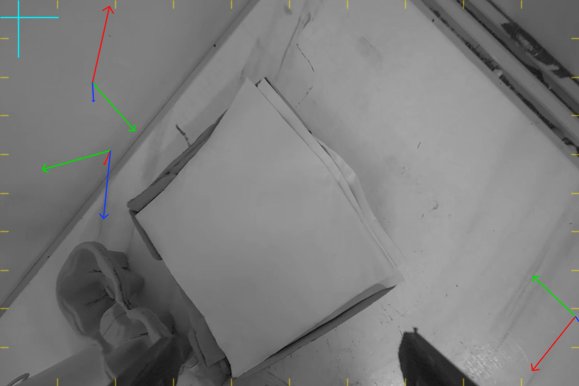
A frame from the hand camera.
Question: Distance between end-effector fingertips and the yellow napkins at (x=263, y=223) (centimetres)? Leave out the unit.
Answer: 14.9

